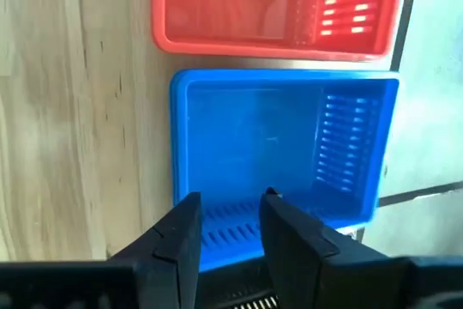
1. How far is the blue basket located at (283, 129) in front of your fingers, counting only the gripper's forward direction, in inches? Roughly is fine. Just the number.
7
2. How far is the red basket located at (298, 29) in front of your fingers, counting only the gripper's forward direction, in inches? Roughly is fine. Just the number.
7
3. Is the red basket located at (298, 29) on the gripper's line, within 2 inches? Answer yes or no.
no
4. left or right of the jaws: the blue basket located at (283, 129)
right
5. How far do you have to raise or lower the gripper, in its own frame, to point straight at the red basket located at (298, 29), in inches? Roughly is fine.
up 3
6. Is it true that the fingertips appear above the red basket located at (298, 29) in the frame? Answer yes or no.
no
